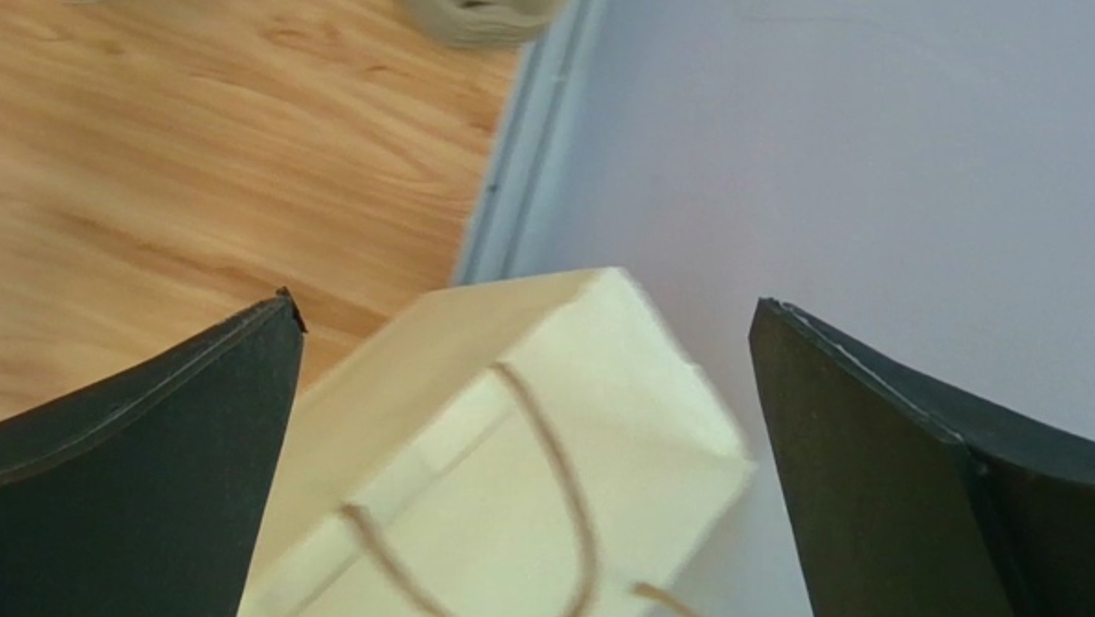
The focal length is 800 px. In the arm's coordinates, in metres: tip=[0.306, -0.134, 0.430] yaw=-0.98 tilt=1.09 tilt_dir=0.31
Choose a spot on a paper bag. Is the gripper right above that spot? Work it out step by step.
Paper bag: at (501, 438)
Going straight down, the gripper lands at: (227, 334)
Error right in the picture ≈ 0.150 m
Error up in the picture ≈ -0.065 m
Picture right, in the arm's axes = (cos(yaw), sin(yaw)) = (cos(-0.98), sin(-0.98)) = (0.557, -0.830)
Picture up, in the arm's axes = (-sin(yaw), cos(yaw)) = (0.830, 0.557)
Move = error right × picture right + error up × picture up = 0.150 × (0.557, -0.830) + (-0.065) × (0.830, 0.557) = (0.030, -0.161) m
Goal = tip + move = (0.306, -0.134) + (0.030, -0.161) = (0.336, -0.295) m
Distance to move = √(0.030² + (-0.161)²) = 0.164 m
Lined up (within 0.02 m)? 0.164 ≥ 0.02, so no
